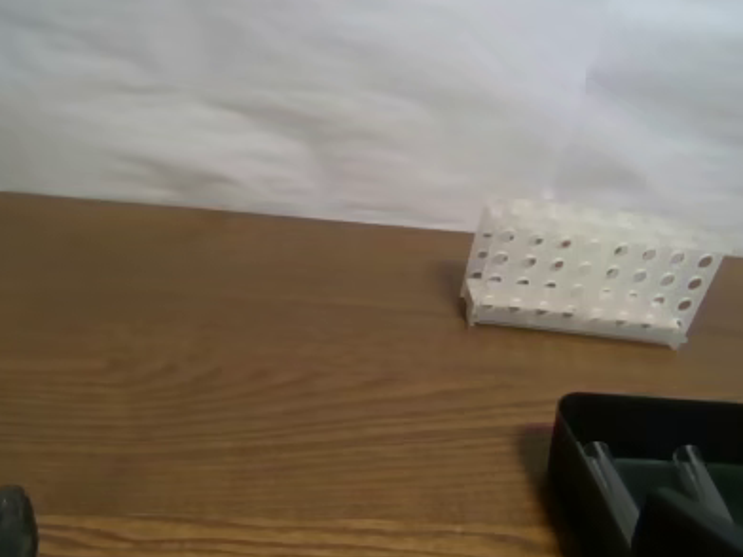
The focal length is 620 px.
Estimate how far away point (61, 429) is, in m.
0.343
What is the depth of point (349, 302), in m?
0.500
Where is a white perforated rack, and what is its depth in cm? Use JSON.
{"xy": [577, 269], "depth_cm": 47.4}
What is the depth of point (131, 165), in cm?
60.8
